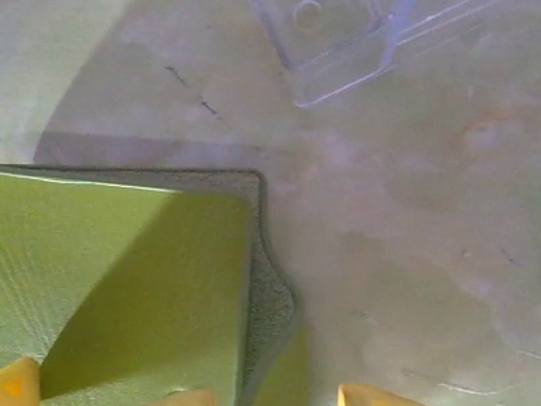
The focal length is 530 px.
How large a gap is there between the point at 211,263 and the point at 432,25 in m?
0.072

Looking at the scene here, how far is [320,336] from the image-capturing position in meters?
0.129

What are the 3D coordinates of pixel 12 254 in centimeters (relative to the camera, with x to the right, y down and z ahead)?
(-6.4, 1.3, 13.2)

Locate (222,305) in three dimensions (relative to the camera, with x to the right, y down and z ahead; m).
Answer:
(-0.011, 0.023, 0.118)

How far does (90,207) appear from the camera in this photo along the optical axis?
0.406 feet

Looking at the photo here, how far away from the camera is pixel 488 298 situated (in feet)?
0.387

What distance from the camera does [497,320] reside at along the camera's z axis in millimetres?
118

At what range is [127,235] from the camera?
0.400ft

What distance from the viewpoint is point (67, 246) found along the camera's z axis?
4.98 inches

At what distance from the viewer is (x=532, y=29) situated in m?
0.113

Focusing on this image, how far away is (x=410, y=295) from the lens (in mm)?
122

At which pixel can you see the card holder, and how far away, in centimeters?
[112,271], 12.4 centimeters

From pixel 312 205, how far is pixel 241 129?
0.026 meters

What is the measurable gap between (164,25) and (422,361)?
0.341 feet

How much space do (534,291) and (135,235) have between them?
8.9 cm
